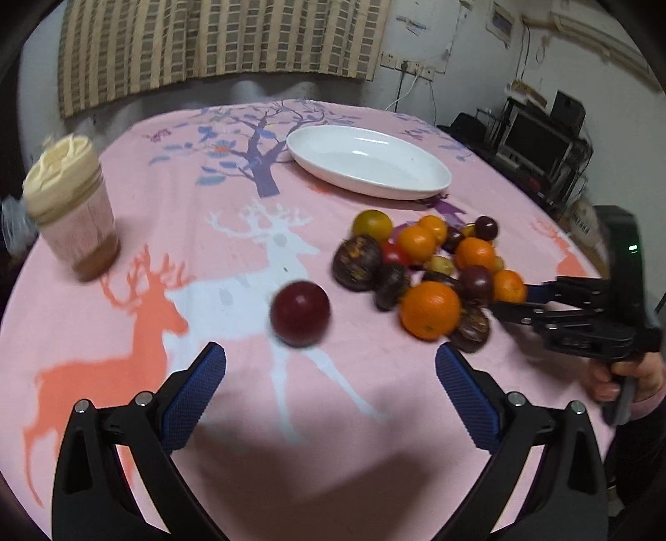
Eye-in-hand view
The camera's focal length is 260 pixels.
1. Let me know whether the surface at column 488, row 395 is farther from the camera than 1 in.
Yes.
2. Which of the surface at column 463, row 340 and the surface at column 219, row 391 is at the front, depth-wise?
surface at column 219, row 391
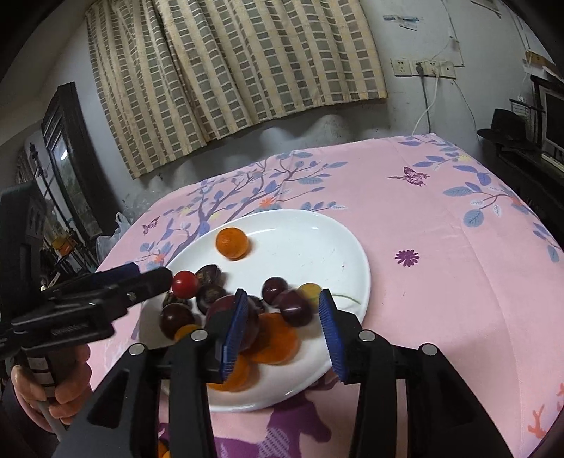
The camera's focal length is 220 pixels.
3. Let me know whether the surface at column 186, row 311 is farther from the camera than 5.5 in.
Yes.
4. Which of the surface at column 138, row 246 and the surface at column 249, row 80 is at the front, depth-wise?
surface at column 138, row 246
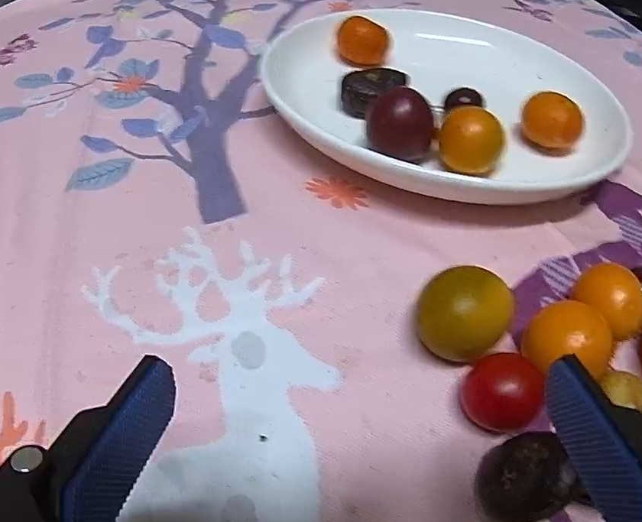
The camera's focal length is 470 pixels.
5. Let me know whether the surface at column 148, row 494 is farther from the camera than 8.9 in.
No.
6. Which of the surface at column 380, row 471 and the surface at column 605, row 468 is at the front, depth-wise?
surface at column 605, row 468
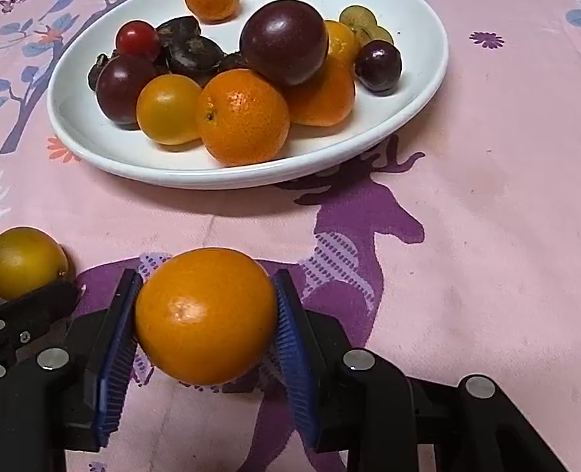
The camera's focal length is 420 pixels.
7. Let me know whether the surface at column 487, row 284 is farther from the camera than 14 in.
No.
8. Which of the surface at column 152, row 44 and the surface at column 293, row 95 is at the front, depth-wise?
surface at column 293, row 95
